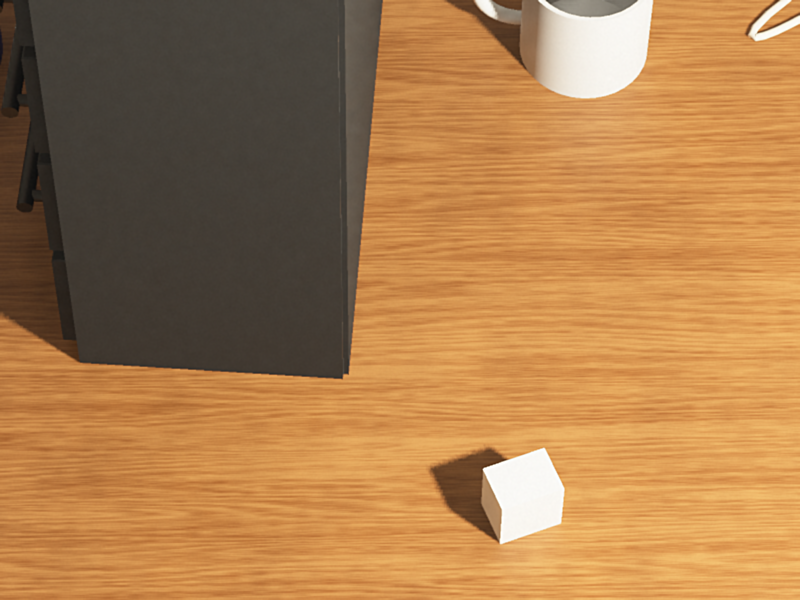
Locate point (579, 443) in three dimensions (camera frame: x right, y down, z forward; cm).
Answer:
(11.3, 9.1, 202.6)

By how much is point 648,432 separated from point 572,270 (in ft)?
0.43

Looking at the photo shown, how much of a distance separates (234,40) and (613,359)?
0.41 meters

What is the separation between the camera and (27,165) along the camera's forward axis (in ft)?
6.79

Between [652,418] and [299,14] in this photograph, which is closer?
[299,14]

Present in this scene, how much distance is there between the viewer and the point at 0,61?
218.7cm

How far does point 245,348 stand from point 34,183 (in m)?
0.18

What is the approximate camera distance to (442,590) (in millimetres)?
1967

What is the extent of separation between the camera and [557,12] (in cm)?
211.1

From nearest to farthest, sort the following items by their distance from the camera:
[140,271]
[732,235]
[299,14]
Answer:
[299,14], [140,271], [732,235]

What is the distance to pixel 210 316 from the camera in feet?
6.56

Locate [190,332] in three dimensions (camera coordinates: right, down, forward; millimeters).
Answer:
(-132, 20, 2017)

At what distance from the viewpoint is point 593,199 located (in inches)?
83.87

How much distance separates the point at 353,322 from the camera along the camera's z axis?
81.59 inches

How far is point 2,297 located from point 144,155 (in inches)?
10.29

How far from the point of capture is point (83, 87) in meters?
1.81
